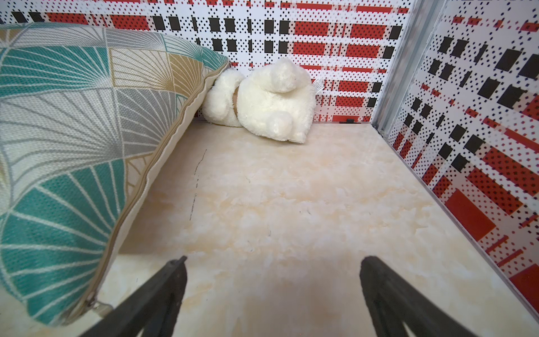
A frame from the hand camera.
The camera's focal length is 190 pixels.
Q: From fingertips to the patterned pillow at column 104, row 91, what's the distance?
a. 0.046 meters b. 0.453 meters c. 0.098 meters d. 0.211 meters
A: d
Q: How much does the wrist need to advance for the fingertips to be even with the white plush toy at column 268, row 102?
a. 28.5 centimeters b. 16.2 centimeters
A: a
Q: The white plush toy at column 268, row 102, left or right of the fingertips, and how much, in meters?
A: 0.011 meters to the left
